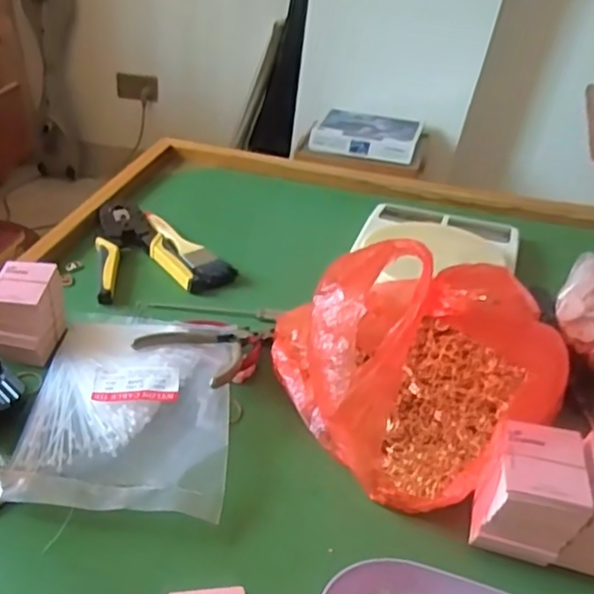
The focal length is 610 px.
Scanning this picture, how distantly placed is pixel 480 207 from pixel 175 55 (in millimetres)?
1676

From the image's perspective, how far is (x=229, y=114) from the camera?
2267 mm

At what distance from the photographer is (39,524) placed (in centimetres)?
37.9

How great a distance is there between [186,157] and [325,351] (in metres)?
0.53

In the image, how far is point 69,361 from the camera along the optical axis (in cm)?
51.9

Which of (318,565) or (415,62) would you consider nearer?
(318,565)

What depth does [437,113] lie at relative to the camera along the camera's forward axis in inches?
77.01

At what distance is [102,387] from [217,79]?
192.6 centimetres

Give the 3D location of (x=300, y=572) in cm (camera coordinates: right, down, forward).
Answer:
(0.4, 17.9, 38.3)

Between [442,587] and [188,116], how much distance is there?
2.12m

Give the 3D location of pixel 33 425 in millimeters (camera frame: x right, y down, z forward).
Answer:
(-206, 98, 446)

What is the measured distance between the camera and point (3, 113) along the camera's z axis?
132.5 cm

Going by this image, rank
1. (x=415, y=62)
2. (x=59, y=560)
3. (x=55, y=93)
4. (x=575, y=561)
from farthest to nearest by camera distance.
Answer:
(x=55, y=93) → (x=415, y=62) → (x=575, y=561) → (x=59, y=560)

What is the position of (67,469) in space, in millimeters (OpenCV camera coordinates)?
(-169, 126, 419)

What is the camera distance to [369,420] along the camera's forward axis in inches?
16.16

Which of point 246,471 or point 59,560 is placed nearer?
point 59,560

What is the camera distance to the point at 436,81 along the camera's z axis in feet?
6.31

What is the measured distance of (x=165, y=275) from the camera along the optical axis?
666mm

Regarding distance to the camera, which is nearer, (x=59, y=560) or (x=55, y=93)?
(x=59, y=560)

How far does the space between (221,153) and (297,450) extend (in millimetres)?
562

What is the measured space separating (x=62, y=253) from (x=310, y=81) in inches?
57.37

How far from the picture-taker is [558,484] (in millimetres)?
398

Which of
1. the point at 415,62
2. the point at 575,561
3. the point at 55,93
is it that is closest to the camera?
the point at 575,561
